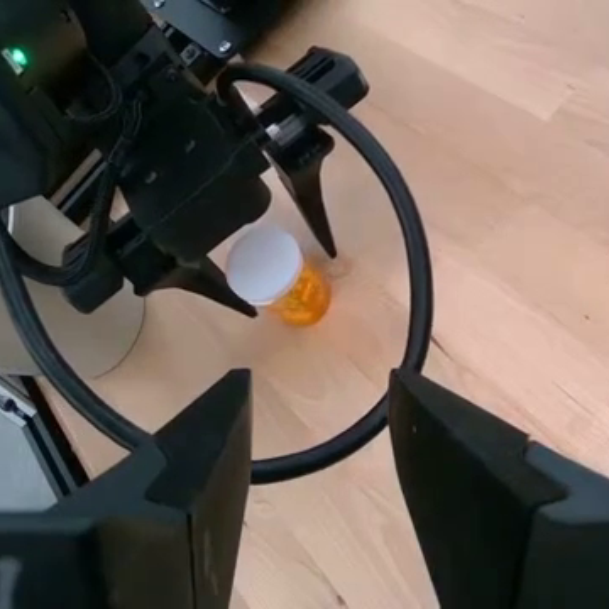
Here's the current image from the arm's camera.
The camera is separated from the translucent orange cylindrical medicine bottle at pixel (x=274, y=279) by 296 mm.
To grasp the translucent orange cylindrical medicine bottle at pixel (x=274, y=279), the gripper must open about 38 mm.
